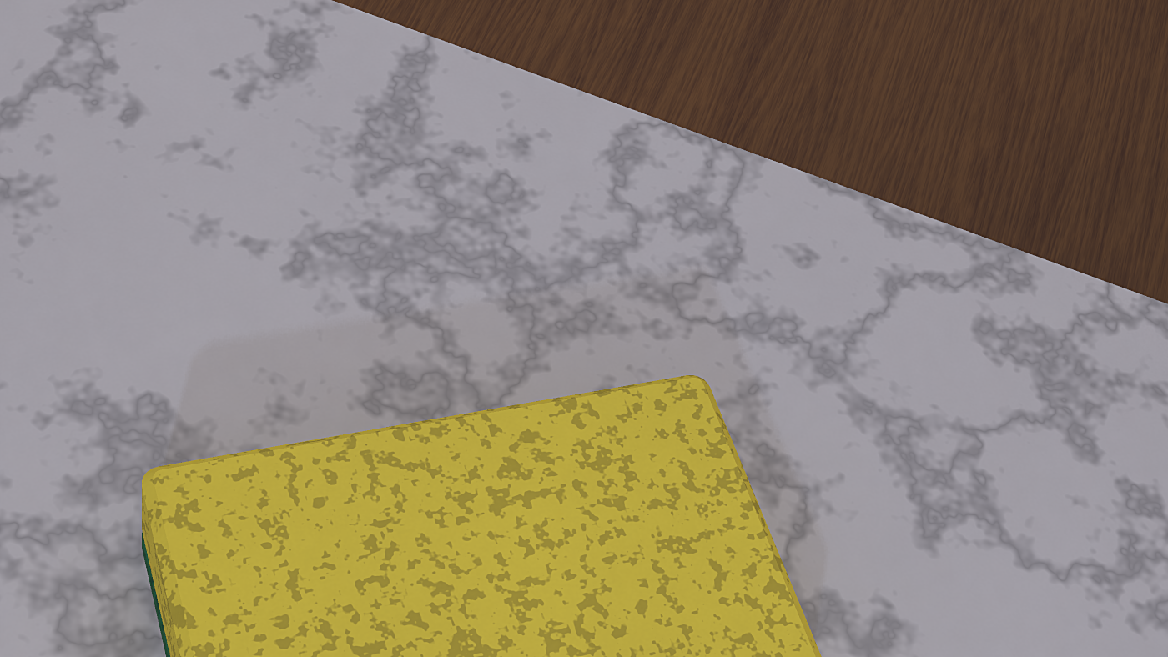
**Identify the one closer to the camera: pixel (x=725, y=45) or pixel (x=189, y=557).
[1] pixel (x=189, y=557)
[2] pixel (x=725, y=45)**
[1] pixel (x=189, y=557)

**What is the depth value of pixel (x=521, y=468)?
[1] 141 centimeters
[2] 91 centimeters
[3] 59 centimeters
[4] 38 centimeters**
[4] 38 centimeters

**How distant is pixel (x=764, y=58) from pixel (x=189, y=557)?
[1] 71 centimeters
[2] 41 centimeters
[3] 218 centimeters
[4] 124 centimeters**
[4] 124 centimeters

